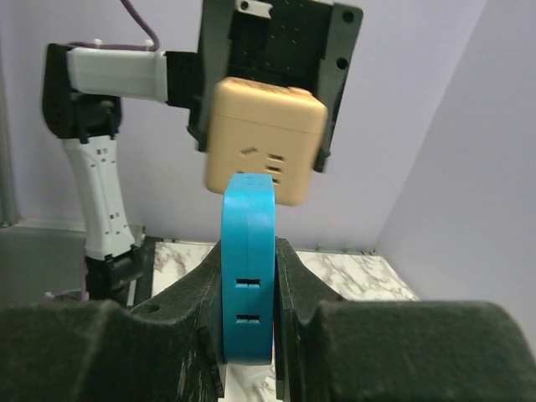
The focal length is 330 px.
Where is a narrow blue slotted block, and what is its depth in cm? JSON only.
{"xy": [248, 211], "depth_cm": 9.7}
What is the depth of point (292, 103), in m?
0.158
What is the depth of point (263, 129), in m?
0.161
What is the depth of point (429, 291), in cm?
90.2
